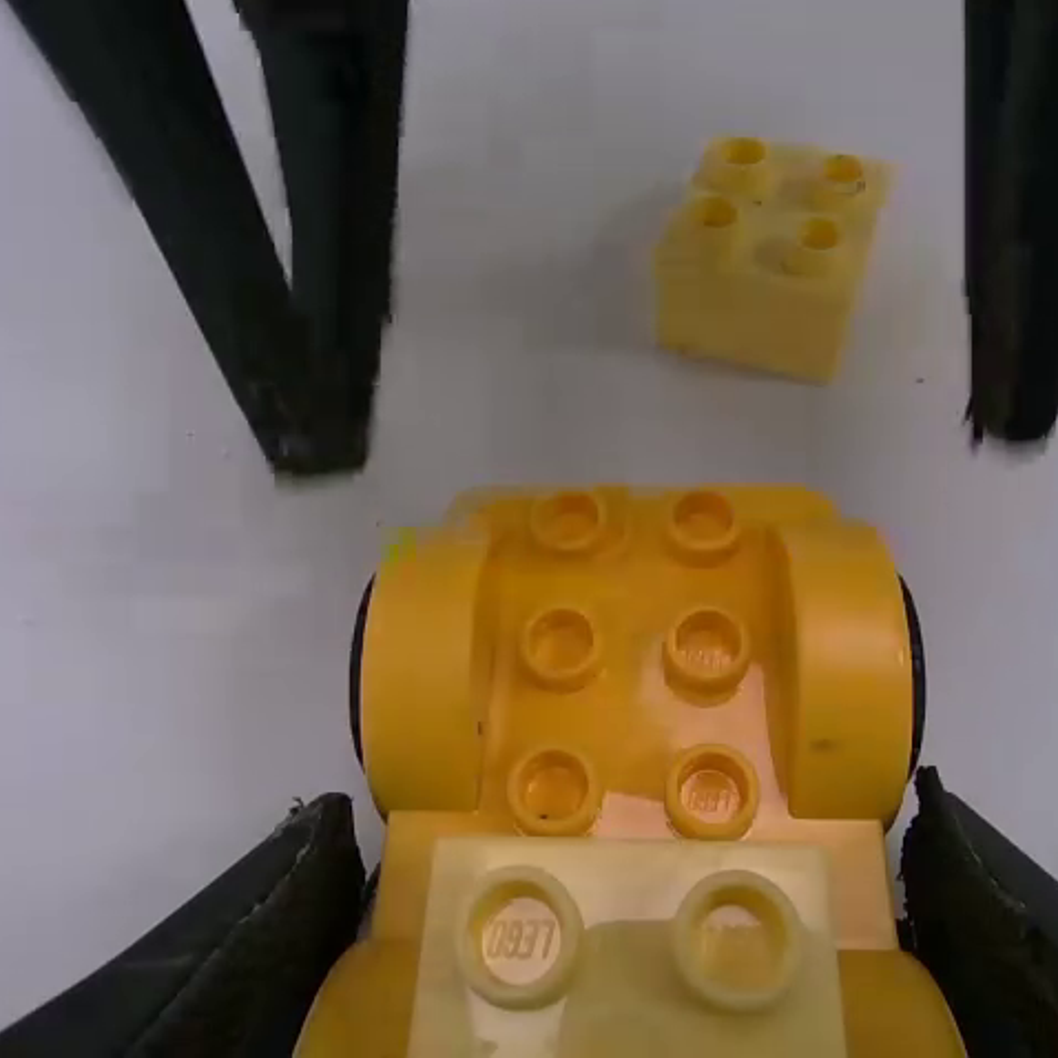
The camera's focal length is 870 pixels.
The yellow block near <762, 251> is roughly 3.2 centimetres across.
